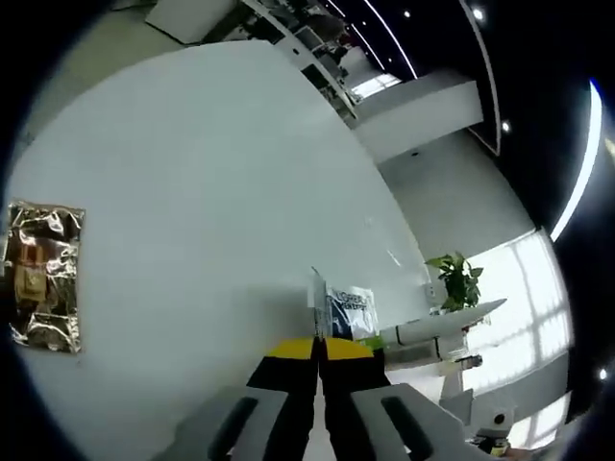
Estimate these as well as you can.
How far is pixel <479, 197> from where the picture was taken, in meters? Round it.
2.12 meters
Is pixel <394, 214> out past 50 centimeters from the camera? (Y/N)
Y
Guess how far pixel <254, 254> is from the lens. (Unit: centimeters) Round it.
13 centimeters
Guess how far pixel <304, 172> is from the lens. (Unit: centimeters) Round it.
24 centimeters
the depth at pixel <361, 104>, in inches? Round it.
92 inches
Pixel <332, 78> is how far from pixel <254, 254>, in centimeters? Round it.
271 centimeters
